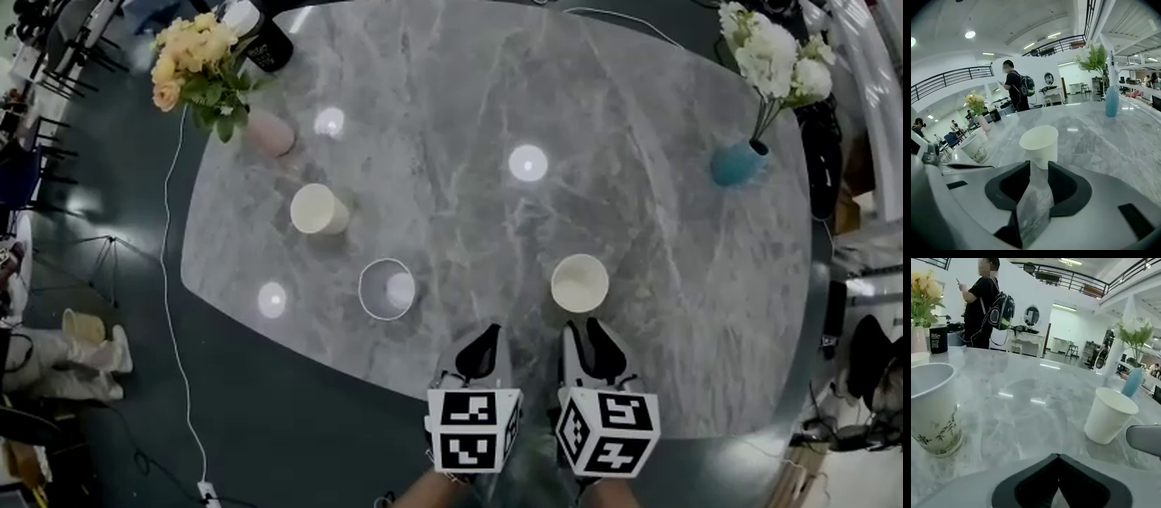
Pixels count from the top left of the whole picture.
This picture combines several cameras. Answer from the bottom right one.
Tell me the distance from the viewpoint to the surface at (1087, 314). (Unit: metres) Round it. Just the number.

4.42

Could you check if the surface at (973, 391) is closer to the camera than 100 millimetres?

no

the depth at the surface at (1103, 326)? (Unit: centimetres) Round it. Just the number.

441

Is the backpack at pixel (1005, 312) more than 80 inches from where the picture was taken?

no

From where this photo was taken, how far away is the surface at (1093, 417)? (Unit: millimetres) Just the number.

148

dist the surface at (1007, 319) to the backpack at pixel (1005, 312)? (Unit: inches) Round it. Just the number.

3

